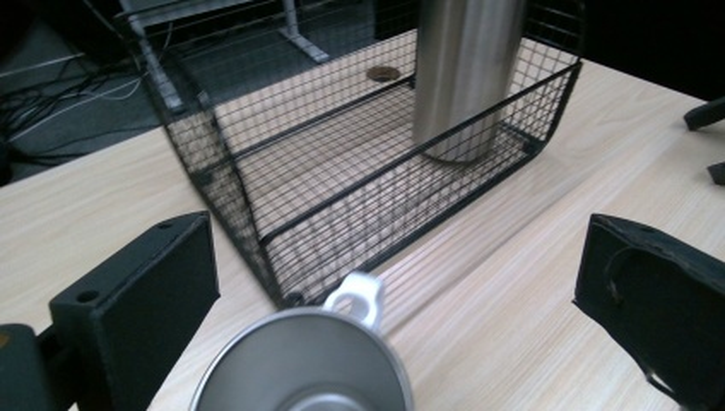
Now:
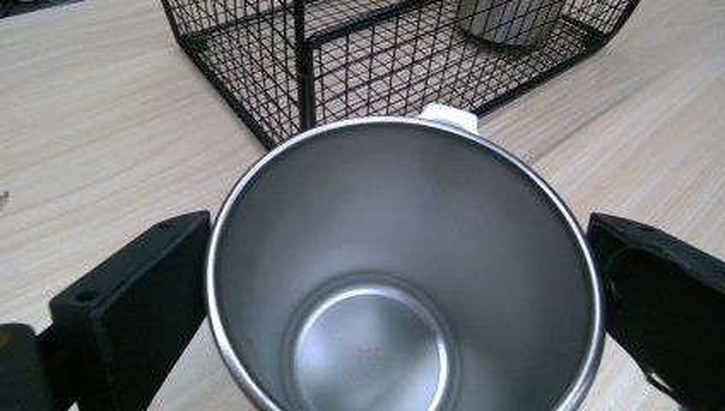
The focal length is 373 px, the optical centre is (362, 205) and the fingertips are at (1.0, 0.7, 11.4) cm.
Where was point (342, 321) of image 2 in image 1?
out of view
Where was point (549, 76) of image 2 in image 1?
[490, 187]
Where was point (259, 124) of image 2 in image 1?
[248, 252]
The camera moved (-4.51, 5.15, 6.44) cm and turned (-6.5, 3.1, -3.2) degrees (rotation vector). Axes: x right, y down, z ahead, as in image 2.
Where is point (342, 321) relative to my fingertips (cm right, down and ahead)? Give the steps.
Same point in image 1: out of view, so can't triangulate
Depth ≈ 11.5 cm
Right of the camera = (x − centre x) × depth ÷ focal length = (342 − 362) × 11.5 ÷ 373 = -0.6 cm
Down from the camera = (y − centre y) × depth ÷ focal length = (321 − 205) × 11.5 ÷ 373 = 3.6 cm
From the fingertips = (right, down, depth) − fingertips = (-0.6, 3.6, 11.5) − (1.0, 0.7, 11.4) = (-1.6, 2.9, 0.1) cm
Between the fingers? no
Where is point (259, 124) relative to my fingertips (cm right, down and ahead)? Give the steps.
Same point in image 1: (248, 252)
Lens distortion: small
With the camera's turn undone = (248, 252) rotated by (6.5, -3.1, 3.2) degrees = (225, 203)
Shift in y = 203 − 124 = 79 px
Pixels from centre = 203 − 205 = -2 px
Depth = (focal length × move down − pixels from centre × move ahead) ÷ shift = (373 × 5.15 − (-2) × 6.44) ÷ 79 = (1920.95 − (-12.88)) ÷ 79 = 1933.83 ÷ 79 = 24.5 cm
Right of the camera = (x − centre x) × depth ÷ focal length = (259 − 362) × 24.5 ÷ 373 = -6.8 cm
Down from the camera = (y − centre y) × depth ÷ focal length = (124 − 205) × 24.5 ÷ 373 = -5.3 cm
From the fingertips = (right, down, depth) − fingertips = (-6.8, -5.3, 24.5) − (1.0, 0.7, 11.4) = (-7.8, -6.0, 13.1) cm
Between the fingers? no
